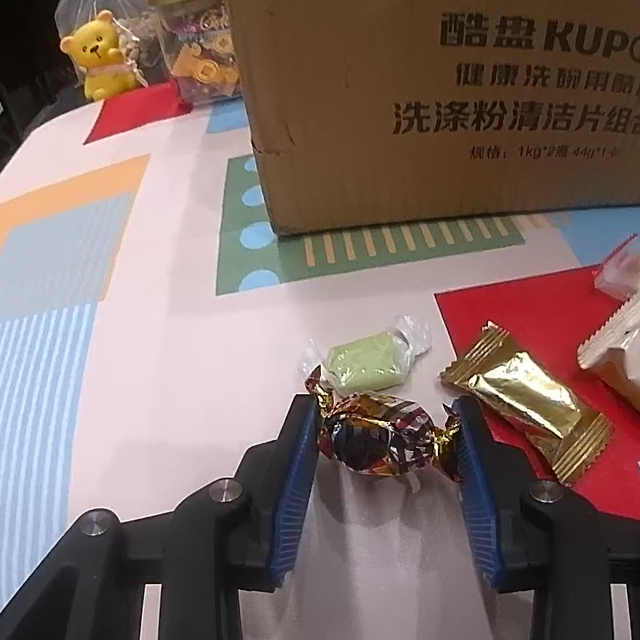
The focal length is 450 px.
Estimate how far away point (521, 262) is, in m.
0.182
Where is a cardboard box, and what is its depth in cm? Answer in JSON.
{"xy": [456, 34], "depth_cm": 12.8}
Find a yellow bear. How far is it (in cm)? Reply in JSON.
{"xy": [92, 44], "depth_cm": 29.0}
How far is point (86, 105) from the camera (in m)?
0.326
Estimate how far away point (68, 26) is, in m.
0.318
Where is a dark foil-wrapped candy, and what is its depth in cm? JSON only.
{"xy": [380, 435], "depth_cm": 10.3}
